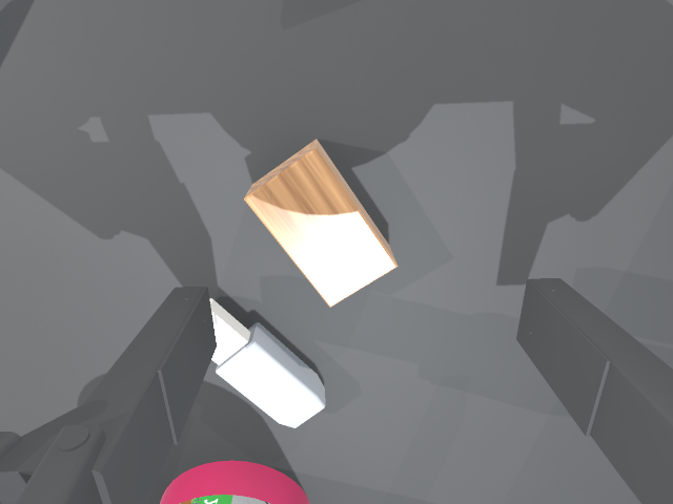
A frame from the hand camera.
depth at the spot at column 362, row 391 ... 16 centimetres.
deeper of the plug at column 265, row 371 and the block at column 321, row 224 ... The plug.
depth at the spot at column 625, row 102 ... 12 centimetres.
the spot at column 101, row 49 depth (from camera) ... 11 centimetres.
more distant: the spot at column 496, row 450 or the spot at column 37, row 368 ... The spot at column 496, row 450.
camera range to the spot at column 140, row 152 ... 12 centimetres.
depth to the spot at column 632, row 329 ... 15 centimetres.
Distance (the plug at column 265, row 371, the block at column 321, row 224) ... 6 centimetres.
